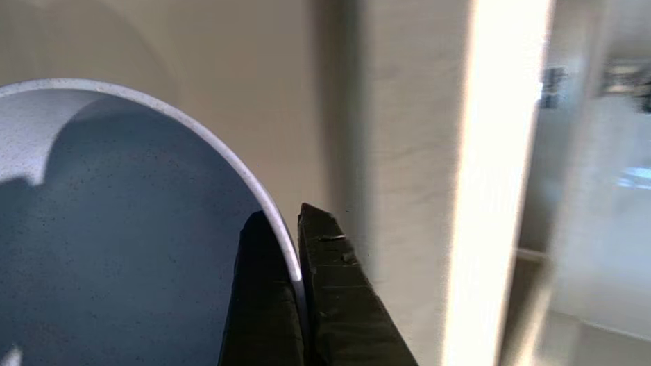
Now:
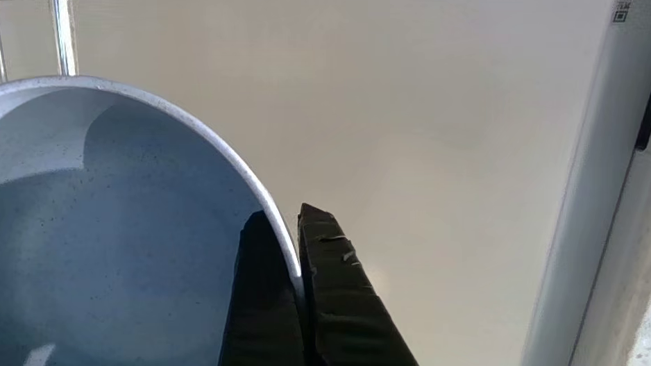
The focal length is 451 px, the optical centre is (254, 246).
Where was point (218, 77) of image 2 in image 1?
[66, 38]
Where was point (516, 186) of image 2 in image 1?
[266, 110]
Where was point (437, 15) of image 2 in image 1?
out of view
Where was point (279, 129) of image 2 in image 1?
[112, 77]
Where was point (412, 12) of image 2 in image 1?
out of view
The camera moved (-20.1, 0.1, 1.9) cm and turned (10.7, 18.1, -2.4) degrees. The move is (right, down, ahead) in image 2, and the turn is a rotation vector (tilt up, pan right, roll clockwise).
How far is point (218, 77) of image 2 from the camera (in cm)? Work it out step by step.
Match in image 1: (66, 38)
Lens distortion: small
Without the rotation = (66, 38) rotated by (-10.7, -18.1, 2.4) degrees = (-101, 92)
Parallax in x = -101 - 218 = -319 px
Pixels from centre = -101 - 254 = -355 px
Depth = (focal length * move right - pixels from centre * move ahead) / parallax = (451 * (-20.1) - (-355) * 1.9) / (-319) = (-9065.1 - (-674.5)) / (-319) = -8390.6 / (-319) = 26.3 cm
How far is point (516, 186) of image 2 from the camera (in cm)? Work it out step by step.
Match in image 1: (266, 110)
Lens distortion: small
Without the rotation = (266, 110) rotated by (-10.7, -18.1, 2.4) degrees = (126, 193)
Parallax in x = 126 - 516 = -390 px
Pixels from centre = 126 - 254 = -128 px
Depth = (focal length * move right - pixels from centre * move ahead) / parallax = (451 * (-20.1) - (-128) * 1.9) / (-390) = (-9065.1 - (-243.2)) / (-390) = -8821.9 / (-390) = 22.6 cm
